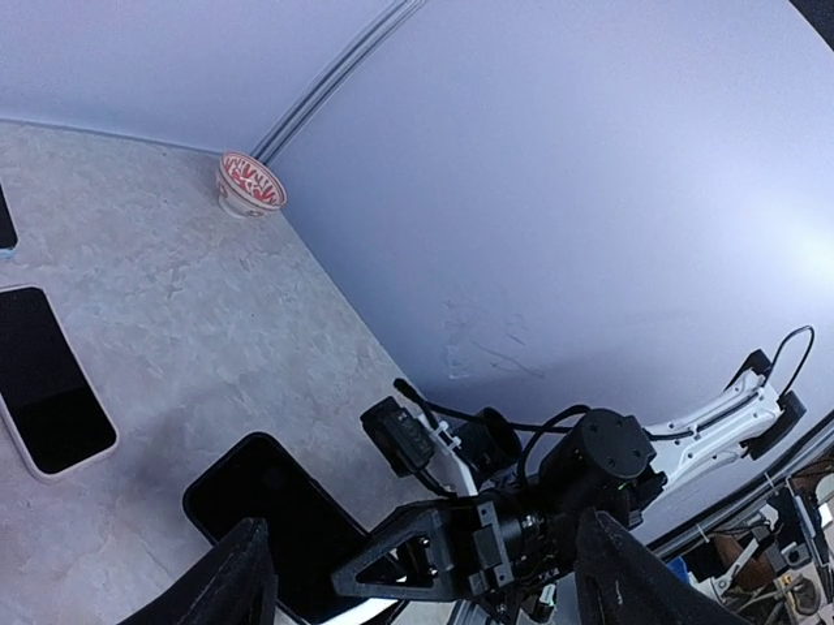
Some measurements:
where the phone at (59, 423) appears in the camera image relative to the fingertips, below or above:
Above.
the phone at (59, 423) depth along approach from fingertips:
0.119 metres.
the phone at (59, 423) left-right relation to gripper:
Left.
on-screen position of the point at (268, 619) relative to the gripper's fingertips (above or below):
Below.
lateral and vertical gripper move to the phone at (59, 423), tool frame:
Left 0.241 metres and down 0.083 metres.
